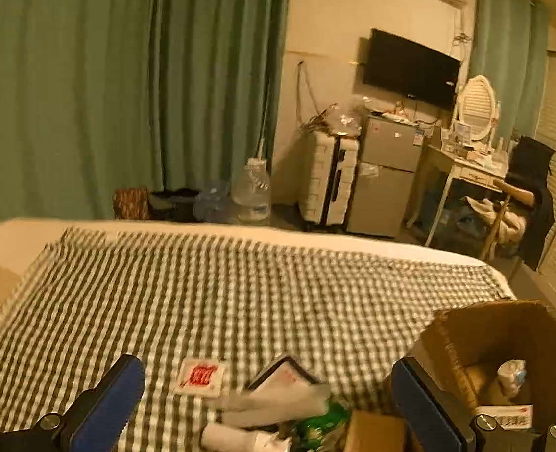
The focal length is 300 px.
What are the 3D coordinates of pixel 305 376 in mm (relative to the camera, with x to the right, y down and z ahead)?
(36, 183, 338)

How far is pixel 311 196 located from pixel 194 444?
5.514 feet

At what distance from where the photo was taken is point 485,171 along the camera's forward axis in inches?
65.96

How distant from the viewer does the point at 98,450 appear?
0.057 m

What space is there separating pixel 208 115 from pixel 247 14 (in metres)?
0.804

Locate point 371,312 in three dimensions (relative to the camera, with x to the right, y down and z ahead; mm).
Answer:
(167, 147, 499)

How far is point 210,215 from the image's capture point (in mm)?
1742

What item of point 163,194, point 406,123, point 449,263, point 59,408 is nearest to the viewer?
point 59,408

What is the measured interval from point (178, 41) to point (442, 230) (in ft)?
7.340

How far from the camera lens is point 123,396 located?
79 millimetres

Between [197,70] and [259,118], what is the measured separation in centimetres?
57.5

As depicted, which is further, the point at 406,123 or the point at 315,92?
the point at 315,92

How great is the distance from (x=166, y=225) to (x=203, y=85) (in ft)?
5.459

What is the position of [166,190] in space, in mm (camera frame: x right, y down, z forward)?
(-867, -297, 2248)

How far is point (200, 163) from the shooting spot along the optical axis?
2208 millimetres

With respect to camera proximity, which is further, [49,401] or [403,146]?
[403,146]

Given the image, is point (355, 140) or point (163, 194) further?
point (163, 194)

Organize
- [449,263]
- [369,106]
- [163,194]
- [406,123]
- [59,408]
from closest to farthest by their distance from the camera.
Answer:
[59,408], [449,263], [406,123], [369,106], [163,194]

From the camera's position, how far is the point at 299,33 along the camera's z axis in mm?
1760

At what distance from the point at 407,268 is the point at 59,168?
1317 mm

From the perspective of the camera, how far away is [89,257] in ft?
1.746

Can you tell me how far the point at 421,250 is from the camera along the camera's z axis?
690 millimetres

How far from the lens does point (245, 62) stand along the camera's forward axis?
1877 millimetres
